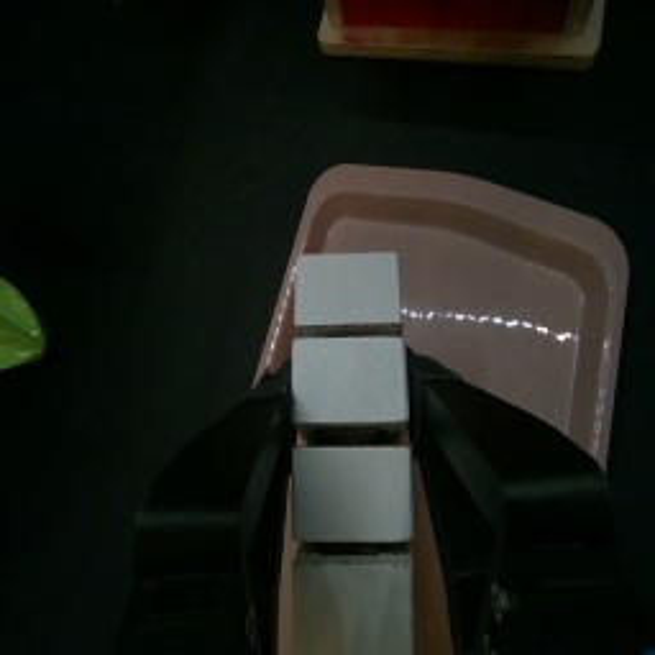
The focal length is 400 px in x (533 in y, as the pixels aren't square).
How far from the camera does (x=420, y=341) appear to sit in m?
0.18

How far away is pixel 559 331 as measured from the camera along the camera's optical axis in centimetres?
16.8

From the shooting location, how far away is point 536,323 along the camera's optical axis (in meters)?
0.17

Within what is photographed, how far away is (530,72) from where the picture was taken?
194mm

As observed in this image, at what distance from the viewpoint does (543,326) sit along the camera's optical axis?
171 millimetres

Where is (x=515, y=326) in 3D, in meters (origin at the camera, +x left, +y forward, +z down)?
(-0.082, 0.174, -0.001)

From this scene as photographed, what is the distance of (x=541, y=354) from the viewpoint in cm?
16.8

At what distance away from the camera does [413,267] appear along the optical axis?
0.19 meters

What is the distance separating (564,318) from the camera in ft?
0.55

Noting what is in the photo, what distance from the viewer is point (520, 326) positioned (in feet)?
0.57
